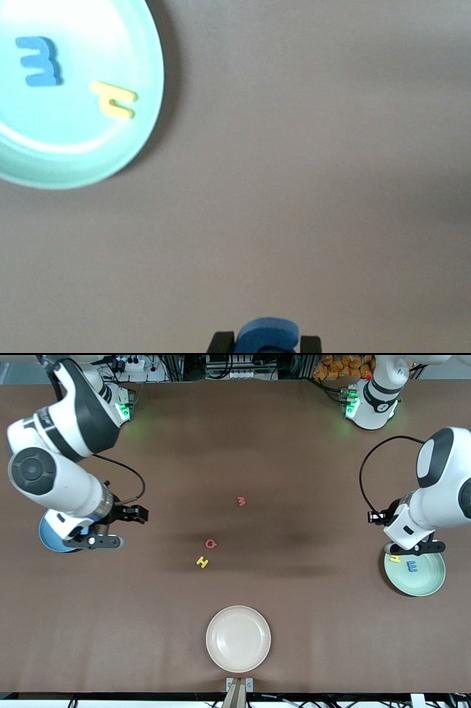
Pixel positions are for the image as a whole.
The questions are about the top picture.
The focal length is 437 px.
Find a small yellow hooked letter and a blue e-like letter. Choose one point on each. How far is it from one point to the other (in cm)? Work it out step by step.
Small yellow hooked letter: pixel (114, 99), depth ≈ 34.2 cm
Blue e-like letter: pixel (38, 61), depth ≈ 32.8 cm
Gap in the image plane ≈ 5.8 cm
Depth gap = 34.2 − 32.8 = 1.4 cm
Total distance = √(gap in the image plane² + depth gap²) = √(5.8² + 1.4²) = 6.0 cm
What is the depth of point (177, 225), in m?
0.396
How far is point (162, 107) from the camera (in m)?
0.353
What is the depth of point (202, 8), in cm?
32.3
